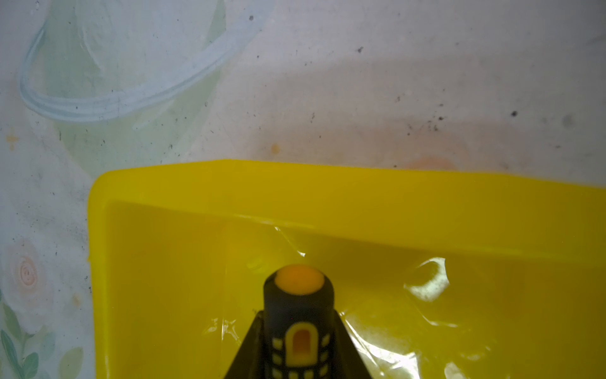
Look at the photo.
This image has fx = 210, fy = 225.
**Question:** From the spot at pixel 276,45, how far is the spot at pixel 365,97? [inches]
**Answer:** About 2.4 inches, straight-line.

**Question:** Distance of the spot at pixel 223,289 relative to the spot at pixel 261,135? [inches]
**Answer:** Looks like 3.8 inches.

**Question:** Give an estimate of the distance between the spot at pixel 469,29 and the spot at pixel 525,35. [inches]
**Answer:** They're about 0.8 inches apart.

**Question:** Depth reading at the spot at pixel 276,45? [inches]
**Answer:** That's 4.9 inches.

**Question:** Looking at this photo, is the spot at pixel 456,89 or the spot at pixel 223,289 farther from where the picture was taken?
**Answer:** The spot at pixel 223,289 is more distant.

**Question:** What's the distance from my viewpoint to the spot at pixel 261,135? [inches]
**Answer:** Roughly 5.2 inches.

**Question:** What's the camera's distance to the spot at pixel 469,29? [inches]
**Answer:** Roughly 3.8 inches.

